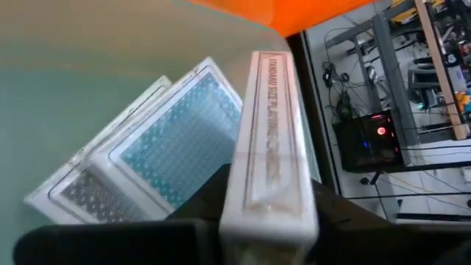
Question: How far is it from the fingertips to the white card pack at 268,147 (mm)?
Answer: 37 millimetres

